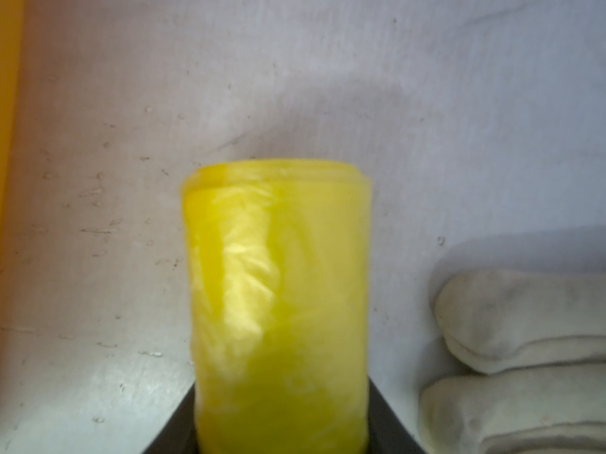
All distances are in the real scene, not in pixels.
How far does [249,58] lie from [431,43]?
2.98 inches

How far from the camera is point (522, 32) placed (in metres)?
0.116

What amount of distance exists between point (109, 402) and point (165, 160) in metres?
0.089

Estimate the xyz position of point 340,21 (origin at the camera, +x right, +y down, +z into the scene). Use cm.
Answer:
(1.4, -7.6, 10.1)

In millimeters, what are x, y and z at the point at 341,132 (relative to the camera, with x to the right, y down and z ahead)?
(15, -36, 105)

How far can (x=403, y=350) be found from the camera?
11.1cm

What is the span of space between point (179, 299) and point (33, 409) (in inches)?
2.60

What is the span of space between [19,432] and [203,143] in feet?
0.403

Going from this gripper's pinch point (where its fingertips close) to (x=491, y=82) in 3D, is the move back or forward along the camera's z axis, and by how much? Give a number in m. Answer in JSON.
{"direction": "forward", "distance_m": 0.019}

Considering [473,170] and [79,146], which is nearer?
[79,146]

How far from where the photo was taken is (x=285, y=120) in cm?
9.9

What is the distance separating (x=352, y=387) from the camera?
0.210 ft

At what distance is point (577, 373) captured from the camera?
10.9 centimetres

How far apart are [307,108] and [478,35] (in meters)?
0.079

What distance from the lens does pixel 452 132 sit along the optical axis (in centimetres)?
11.4

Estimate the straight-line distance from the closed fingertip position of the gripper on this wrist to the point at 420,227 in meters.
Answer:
0.076

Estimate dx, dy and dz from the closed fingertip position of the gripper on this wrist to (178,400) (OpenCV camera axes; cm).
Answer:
(-4.1, 1.5, 0.2)

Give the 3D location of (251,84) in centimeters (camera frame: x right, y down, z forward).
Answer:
(-2.0, -5.1, 9.5)

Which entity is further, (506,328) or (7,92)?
(506,328)

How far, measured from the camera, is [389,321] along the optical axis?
10.9 cm

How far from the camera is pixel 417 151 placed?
0.366ft

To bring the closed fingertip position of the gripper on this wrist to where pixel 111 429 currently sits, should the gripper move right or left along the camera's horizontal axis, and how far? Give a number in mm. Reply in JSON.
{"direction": "left", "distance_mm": 66}

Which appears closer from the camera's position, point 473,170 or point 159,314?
point 159,314

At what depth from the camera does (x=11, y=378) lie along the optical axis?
0.086m

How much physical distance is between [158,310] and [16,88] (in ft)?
0.292
